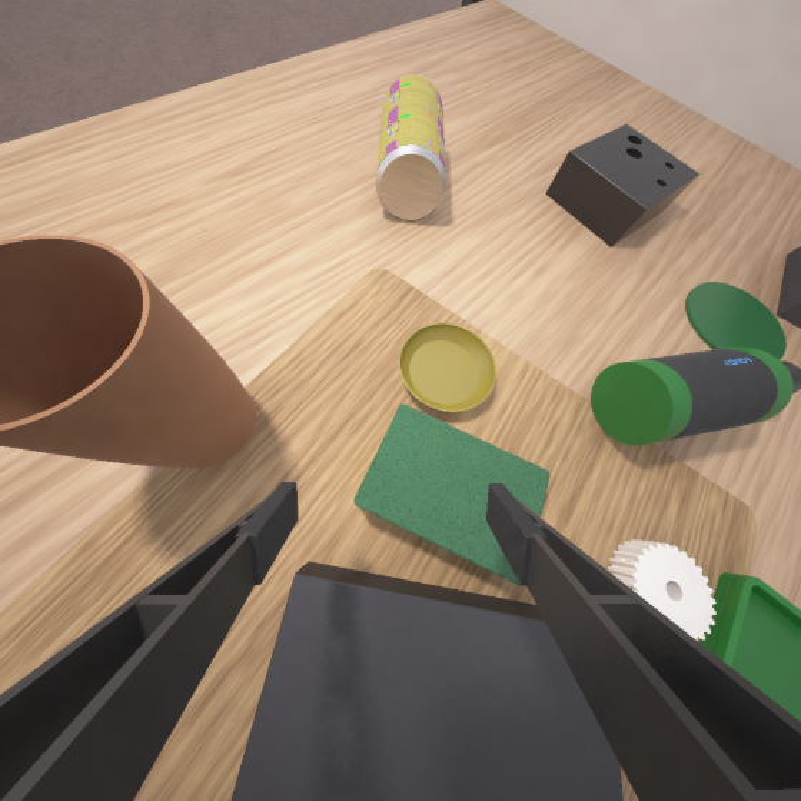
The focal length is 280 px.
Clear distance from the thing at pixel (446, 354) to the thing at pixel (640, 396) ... 83 mm
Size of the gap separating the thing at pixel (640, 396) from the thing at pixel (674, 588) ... 63 mm
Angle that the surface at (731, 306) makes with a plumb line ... 90 degrees
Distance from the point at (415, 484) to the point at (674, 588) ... 180 mm
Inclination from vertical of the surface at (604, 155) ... 90 degrees
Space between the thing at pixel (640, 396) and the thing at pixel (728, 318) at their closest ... 36 mm
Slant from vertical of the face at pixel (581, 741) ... 90 degrees
